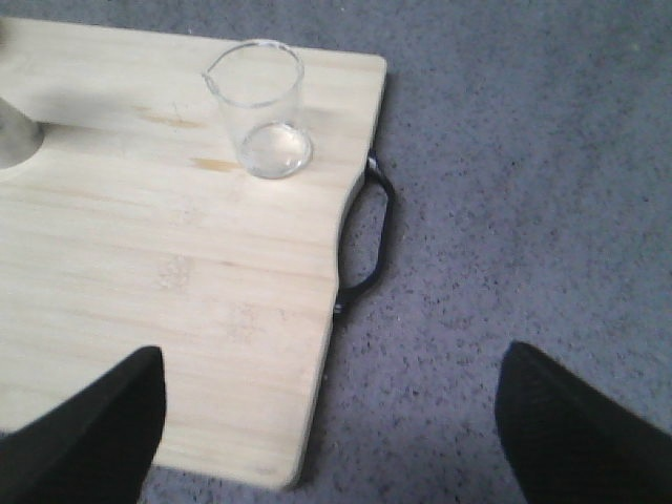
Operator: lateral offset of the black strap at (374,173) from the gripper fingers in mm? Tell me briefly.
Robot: Around 23 mm to the right.
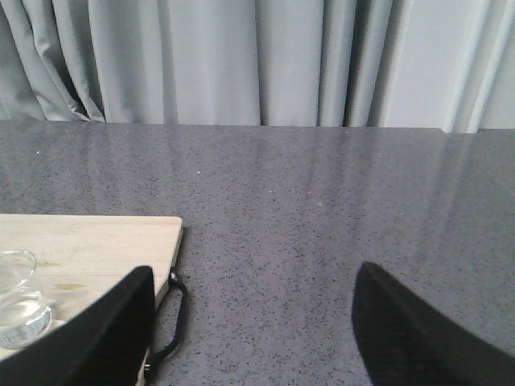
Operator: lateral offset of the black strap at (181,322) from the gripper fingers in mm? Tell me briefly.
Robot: Around 67 mm to the left.
